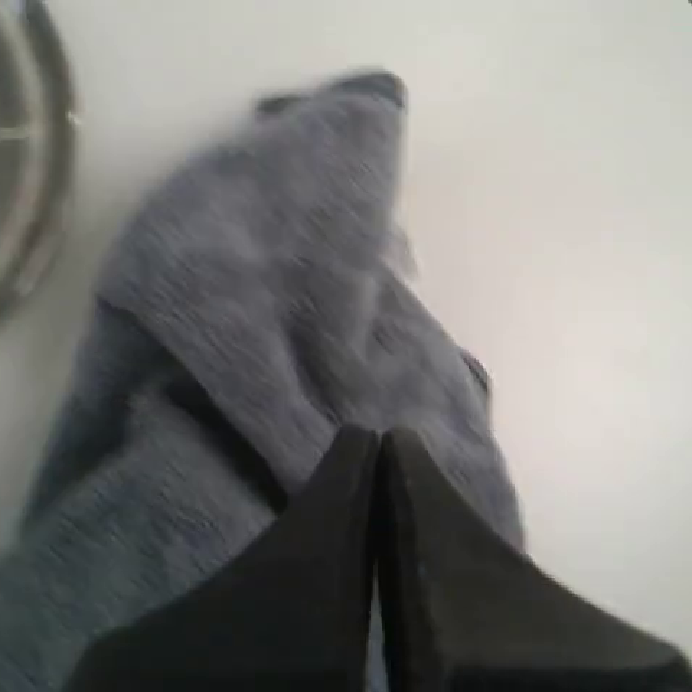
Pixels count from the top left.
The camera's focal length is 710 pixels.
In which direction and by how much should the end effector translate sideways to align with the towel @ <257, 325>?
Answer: That's 35 millimetres to the left.
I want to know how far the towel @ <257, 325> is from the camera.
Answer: It's roughly 218 millimetres from the lens.
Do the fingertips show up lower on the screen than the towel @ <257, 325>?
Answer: Yes.
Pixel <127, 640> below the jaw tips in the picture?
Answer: Yes.
